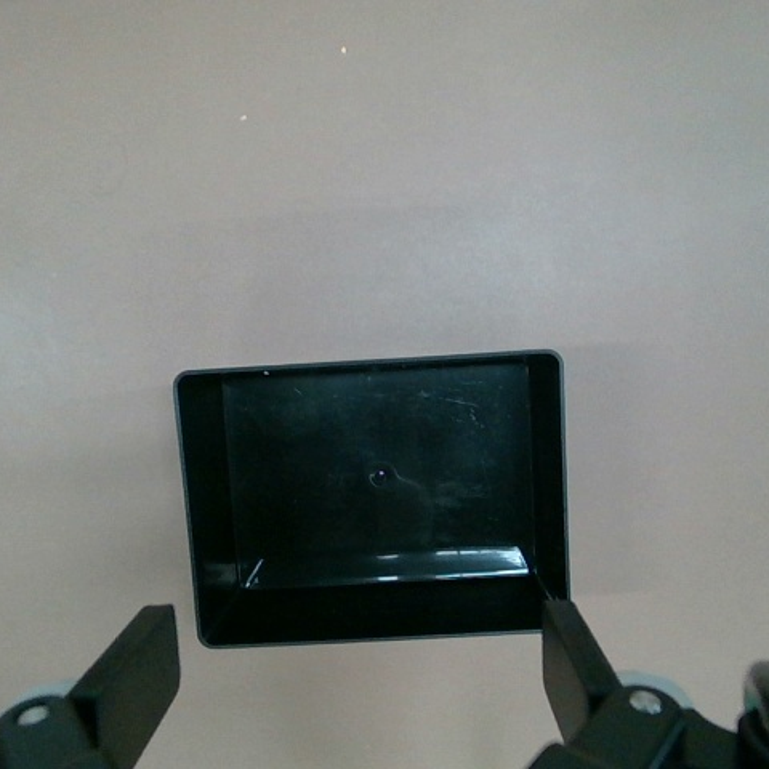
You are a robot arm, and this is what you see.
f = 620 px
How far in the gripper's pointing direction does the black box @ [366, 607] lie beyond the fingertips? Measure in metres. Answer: 0.379 m ahead.
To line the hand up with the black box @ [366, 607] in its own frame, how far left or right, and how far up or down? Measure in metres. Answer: Move 0.018 m left and 0.186 m down.
